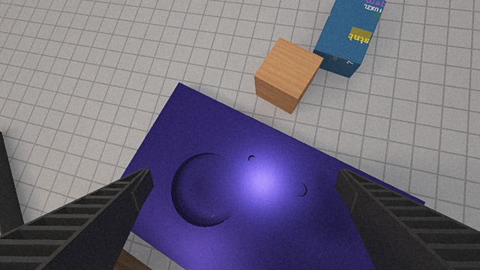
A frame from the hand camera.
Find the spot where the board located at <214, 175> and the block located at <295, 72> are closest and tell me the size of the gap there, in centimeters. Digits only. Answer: 2
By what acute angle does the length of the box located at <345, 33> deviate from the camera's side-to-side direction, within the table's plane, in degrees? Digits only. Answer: 65
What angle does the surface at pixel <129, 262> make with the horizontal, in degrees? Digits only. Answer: 90
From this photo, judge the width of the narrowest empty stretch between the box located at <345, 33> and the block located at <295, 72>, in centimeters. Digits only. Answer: 1
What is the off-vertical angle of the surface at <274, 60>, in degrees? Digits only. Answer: 90
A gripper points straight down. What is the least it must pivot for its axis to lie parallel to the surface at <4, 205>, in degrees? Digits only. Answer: 0
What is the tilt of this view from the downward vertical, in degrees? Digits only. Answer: 14
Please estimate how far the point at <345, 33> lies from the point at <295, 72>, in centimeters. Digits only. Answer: 5
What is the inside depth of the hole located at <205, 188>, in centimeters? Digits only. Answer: 1
